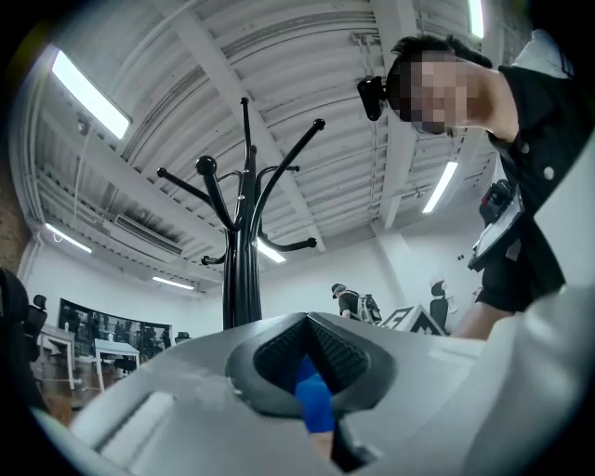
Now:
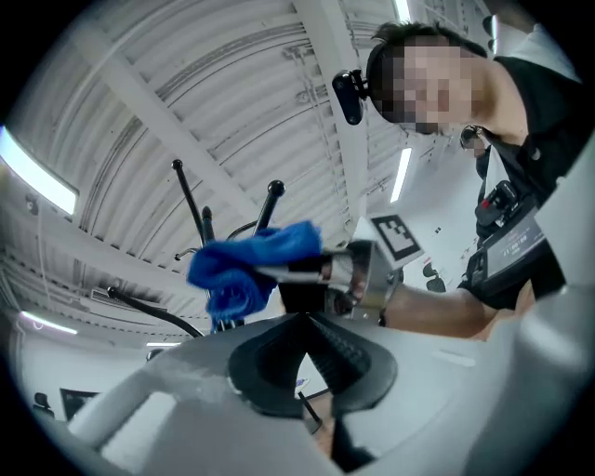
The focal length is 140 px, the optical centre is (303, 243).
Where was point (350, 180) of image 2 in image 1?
[389, 177]
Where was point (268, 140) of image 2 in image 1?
[318, 116]
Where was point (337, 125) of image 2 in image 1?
[389, 119]
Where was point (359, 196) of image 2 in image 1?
[393, 195]
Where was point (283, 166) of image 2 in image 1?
[325, 144]
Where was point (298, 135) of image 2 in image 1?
[349, 118]
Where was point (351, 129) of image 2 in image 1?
[402, 126]
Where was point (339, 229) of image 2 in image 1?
[364, 224]
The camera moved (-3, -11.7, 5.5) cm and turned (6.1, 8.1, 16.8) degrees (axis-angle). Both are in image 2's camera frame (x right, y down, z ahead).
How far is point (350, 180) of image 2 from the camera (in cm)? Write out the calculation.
In image 1: (389, 177)
Lens distortion: too large to triangulate
Depth by eye ~ 219.1 cm
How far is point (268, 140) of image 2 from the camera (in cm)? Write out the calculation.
In image 1: (318, 116)
Lens distortion: too large to triangulate
Depth by eye ~ 129.4 cm
